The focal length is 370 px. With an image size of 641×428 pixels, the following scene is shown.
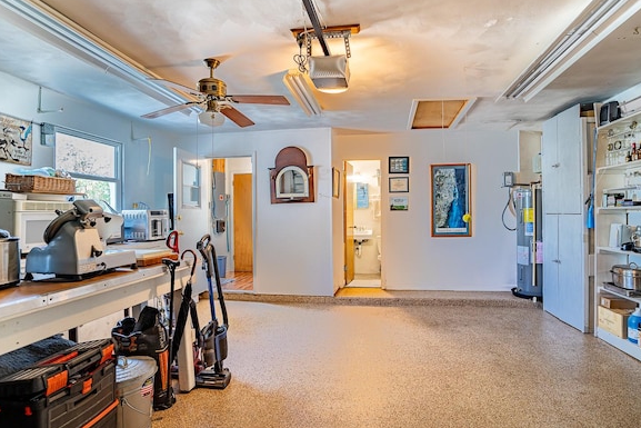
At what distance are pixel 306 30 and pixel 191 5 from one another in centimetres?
71

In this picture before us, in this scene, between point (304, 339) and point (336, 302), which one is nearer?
point (304, 339)

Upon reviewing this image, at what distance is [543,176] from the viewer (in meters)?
4.43

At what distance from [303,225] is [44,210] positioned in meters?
2.96

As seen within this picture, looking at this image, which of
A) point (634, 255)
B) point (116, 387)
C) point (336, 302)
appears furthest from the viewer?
point (336, 302)

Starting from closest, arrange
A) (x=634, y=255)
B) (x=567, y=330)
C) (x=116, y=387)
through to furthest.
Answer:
(x=116, y=387) < (x=634, y=255) < (x=567, y=330)

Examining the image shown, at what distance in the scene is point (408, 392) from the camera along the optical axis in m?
2.53

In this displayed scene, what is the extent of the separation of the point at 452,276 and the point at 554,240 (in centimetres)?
159

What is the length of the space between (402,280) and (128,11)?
15.1 ft

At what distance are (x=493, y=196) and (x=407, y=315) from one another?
2315 mm

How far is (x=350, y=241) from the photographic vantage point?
6.16 meters

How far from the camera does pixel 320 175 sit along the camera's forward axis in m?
5.19

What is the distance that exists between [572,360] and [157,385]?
3223 millimetres

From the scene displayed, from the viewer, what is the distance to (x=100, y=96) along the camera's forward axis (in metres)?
3.91

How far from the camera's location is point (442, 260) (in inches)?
215

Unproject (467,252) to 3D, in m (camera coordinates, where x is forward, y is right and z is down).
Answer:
(5.41, 2.19, 0.58)

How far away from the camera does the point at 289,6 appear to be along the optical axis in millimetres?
2193

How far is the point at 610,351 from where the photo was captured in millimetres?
3170

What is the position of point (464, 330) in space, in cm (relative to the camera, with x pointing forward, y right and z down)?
(385, 154, 124)

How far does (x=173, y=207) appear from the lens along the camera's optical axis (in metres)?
4.89

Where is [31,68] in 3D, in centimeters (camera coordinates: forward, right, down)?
(321, -244, -123)

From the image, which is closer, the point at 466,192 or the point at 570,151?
the point at 570,151

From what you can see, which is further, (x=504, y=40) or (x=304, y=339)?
(x=304, y=339)
